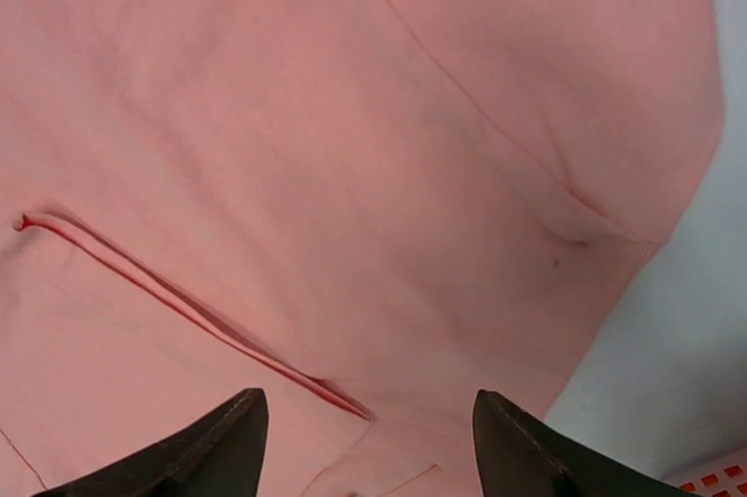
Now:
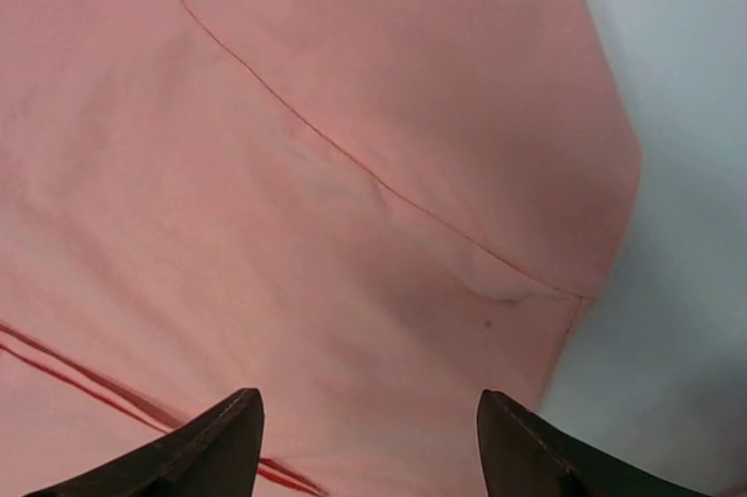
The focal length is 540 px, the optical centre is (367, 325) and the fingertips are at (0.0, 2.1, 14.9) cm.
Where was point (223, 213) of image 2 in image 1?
[324, 130]
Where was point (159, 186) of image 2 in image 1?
[265, 95]
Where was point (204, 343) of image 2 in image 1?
[280, 260]
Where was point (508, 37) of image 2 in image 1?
out of view
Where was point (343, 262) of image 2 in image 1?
[432, 191]
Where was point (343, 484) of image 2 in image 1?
[391, 410]
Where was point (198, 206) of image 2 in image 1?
[300, 120]
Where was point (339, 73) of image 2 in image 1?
out of view
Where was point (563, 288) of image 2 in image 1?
[634, 233]
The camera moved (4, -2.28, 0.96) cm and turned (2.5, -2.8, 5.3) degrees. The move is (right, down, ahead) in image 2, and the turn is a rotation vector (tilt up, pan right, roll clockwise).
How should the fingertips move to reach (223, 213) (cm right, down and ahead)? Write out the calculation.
In image 1: (324, 130)
Lens distortion: small
Without the rotation = (324, 130) rotated by (-2.5, 2.8, -5.3) degrees = (334, 160)
Shift in x = 334 - 223 = 111 px
Pixels from centre = 334 - 367 = -33 px
Depth = (focal length × move right - pixels from centre × move ahead) / shift = (540 × 4 - (-33) × 0.96) / 111 = (2160 - (-31.68)) / 111 = 2191.68 / 111 = 19.7 cm
Right of the camera = (x - centre x) × depth / focal length = (223 - 367) × 19.7 / 540 = -5.3 cm
Down from the camera = (y - centre y) × depth / focal length = (213 - 325) × 19.7 / 540 = -4.1 cm
From the fingertips = (right, down, depth) - fingertips = (-5.3, -4.1, 19.7) - (0.0, 2.1, 14.9) = (-5.3, -6.2, 4.8) cm
Would closing now pinch that exact spot? no
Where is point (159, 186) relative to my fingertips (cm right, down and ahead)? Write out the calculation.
In image 1: (265, 95)
Lens distortion: small
Without the rotation = (265, 95) rotated by (-2.5, 2.8, -5.3) degrees = (274, 133)
Shift in x = 274 - 159 = 115 px
Pixels from centre = 274 - 367 = -93 px
Depth = (focal length × move right - pixels from centre × move ahead) / shift = (540 × 4 - (-93) × 0.96) / 115 = (2160 - (-89.28)) / 115 = 2249.28 / 115 = 19.6 cm
Right of the camera = (x - centre x) × depth / focal length = (159 - 367) × 19.6 / 540 = -7.5 cm
Down from the camera = (y - centre y) × depth / focal length = (186 - 325) × 19.6 / 540 = -5.0 cm
From the fingertips = (right, down, depth) - fingertips = (-7.5, -5.0, 19.6) - (0.0, 2.1, 14.9) = (-7.5, -7.1, 4.7) cm
Would closing now pinch that exact spot? no
